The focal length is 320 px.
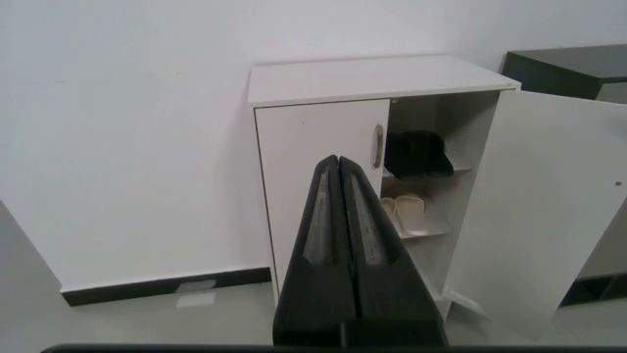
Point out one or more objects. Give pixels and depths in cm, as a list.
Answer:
- black slippers (419, 155): 75.0 cm
- cabinet (381, 80): 63.1 cm

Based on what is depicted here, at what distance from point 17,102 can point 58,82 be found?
0.367ft

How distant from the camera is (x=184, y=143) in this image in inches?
33.11

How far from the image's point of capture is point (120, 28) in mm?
680

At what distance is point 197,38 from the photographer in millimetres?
711

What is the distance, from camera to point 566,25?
0.810 meters

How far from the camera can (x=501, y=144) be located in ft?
2.167

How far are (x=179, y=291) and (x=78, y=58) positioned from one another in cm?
78.4

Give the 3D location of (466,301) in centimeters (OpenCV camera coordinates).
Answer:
(42.6, 33.4, 87.6)

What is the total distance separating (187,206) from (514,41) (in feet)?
3.283

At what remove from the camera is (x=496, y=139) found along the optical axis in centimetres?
66.4

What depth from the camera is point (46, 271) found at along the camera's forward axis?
114.3cm

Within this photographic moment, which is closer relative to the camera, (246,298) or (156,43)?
(156,43)

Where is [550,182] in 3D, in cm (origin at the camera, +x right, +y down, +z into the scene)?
(47.9, 0.5, 63.8)

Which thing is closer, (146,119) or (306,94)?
(306,94)

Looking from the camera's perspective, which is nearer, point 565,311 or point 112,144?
point 112,144

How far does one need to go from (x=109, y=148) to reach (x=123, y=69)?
21.8 cm

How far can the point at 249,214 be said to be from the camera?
3.263 feet
